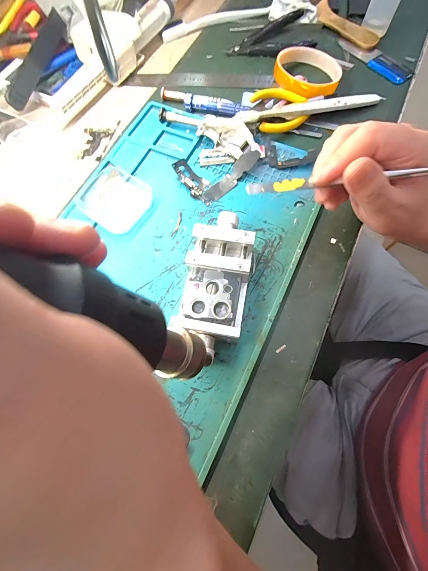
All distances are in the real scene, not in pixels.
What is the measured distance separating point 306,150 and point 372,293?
304mm

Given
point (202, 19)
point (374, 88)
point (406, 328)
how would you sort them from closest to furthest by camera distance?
1. point (374, 88)
2. point (202, 19)
3. point (406, 328)

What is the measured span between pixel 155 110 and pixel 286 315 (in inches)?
11.85

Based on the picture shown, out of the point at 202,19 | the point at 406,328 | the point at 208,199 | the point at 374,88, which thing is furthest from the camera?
the point at 406,328

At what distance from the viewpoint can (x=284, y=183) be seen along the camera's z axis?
0.212 m

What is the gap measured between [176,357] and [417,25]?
0.571m

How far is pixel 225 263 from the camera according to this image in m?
0.234

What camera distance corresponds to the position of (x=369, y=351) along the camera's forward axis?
484 millimetres

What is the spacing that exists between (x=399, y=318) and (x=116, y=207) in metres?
0.479

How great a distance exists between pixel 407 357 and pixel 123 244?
480 millimetres

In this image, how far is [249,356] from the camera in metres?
0.235

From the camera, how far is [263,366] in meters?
0.232

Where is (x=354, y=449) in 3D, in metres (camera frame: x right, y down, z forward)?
(0.191, 0.223, 0.367)

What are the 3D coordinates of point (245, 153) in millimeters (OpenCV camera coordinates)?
(35, -144, 296)

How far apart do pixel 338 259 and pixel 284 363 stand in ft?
0.382

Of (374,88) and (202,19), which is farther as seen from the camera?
(202,19)

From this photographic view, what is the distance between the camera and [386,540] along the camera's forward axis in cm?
32.0

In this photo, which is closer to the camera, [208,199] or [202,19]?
[208,199]

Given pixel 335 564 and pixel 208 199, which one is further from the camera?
pixel 335 564

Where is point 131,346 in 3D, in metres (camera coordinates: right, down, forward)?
(-0.023, 0.017, 0.076)

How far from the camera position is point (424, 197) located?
20.9 cm

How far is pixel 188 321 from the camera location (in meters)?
0.216

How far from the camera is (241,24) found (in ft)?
1.309
